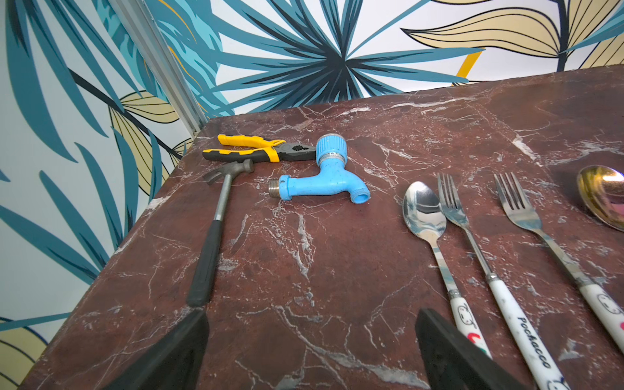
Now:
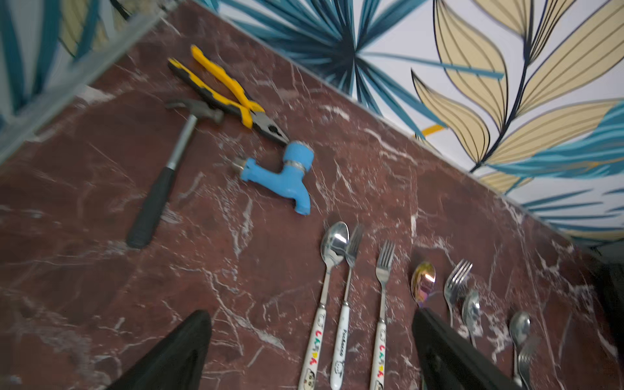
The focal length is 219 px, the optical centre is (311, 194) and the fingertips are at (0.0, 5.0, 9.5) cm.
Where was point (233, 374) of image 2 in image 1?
out of view
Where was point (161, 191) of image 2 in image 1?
[211, 243]
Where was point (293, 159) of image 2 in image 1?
[325, 152]
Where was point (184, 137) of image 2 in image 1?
[224, 192]
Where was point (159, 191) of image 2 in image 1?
[210, 244]
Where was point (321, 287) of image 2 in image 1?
[438, 271]
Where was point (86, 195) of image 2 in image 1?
[154, 276]
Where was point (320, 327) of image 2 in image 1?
[470, 326]
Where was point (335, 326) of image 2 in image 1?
[499, 321]
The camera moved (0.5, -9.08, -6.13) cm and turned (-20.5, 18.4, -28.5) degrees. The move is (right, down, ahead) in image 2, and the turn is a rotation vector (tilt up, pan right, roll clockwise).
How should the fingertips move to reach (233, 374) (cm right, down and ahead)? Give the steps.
In image 1: out of view, so can't triangulate
Depth by eye ~ 21.4 cm
Right of the camera ~ -7.7 cm
Down from the camera ~ 16.6 cm
From the fingertips = (right, down, depth) - fingertips = (-7.7, 16.6, 21.4) - (0.0, 5.0, 9.5) = (-7.7, 11.6, 11.9) cm
Between the fingers? no
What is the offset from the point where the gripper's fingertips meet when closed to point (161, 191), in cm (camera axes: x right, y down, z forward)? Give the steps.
In image 1: (211, 243)
Lens distortion: small
With the camera's turn undone = (211, 243) rotated by (20.5, -18.4, 28.5) degrees = (111, 78)
Shift in y = 78 - 191 = -113 px
Pixels from centre = 78 - 194 = -116 px
Depth = (focal length * move down - pixels from centre * move ahead) / shift = (219 * (-9.08) - (-116) * (-6.13)) / (-113) = (-1988.52 - 711.08) / (-113) = -2699.6 / (-113) = 23.9 cm
Right of the camera = (x - centre x) * depth / focal length = (161 - 311) * 23.9 / 219 = -16.4 cm
Down from the camera = (y - centre y) * depth / focal length = (191 - 194) * 23.9 / 219 = -0.3 cm
From the fingertips = (right, down, depth) - fingertips = (-16.4, -0.3, 23.9) - (0.0, 5.0, 9.5) = (-16.4, -5.3, 14.4) cm
Between the fingers? no
